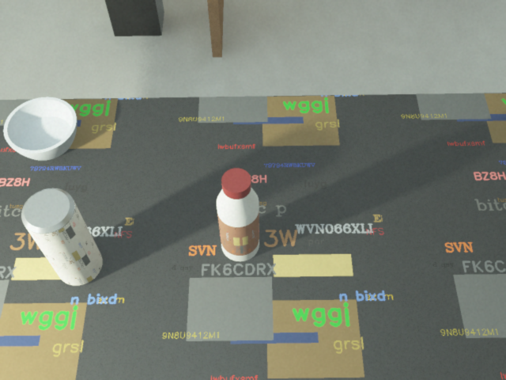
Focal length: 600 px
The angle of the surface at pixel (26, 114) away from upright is 18 degrees.
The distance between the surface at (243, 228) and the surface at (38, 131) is 35.1 cm.
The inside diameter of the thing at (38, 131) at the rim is 8.5 cm.
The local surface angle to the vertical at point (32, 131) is 90 degrees.
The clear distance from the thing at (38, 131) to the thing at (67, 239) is 13.1 cm.
